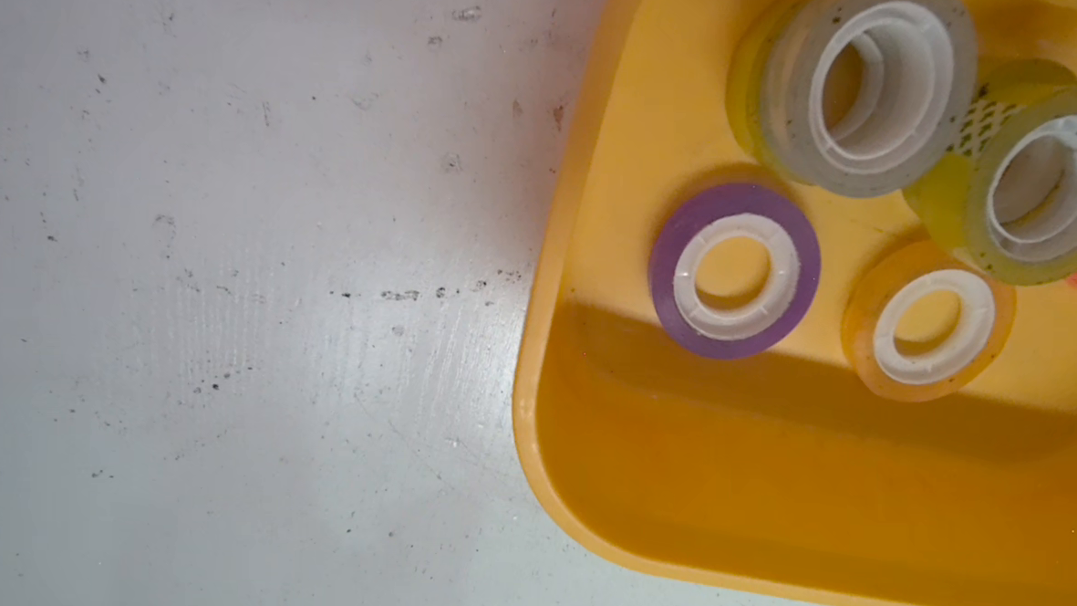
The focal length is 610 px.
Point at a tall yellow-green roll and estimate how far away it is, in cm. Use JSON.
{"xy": [1028, 195], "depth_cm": 17.0}
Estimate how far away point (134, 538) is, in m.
0.235
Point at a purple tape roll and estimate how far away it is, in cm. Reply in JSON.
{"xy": [736, 211], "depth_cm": 18.4}
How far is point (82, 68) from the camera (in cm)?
16.9
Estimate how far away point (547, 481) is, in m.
0.151
